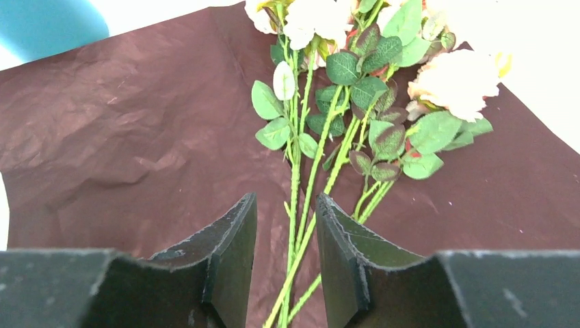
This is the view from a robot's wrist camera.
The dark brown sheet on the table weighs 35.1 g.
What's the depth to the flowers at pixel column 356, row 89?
Approx. 0.289 m.
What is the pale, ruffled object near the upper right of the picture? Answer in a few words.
A pale pinkish-cream flower
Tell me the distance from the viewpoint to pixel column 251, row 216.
Approx. 0.120 m.
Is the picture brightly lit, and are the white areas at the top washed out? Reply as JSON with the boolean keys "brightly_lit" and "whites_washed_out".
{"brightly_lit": true, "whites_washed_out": true}
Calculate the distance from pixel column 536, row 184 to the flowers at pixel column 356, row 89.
Approx. 0.213 m.
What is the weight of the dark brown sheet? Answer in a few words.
35.1 g
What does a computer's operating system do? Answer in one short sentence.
It manages the computer's hardware and lets other programs run.
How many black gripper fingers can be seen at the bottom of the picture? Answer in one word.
Two
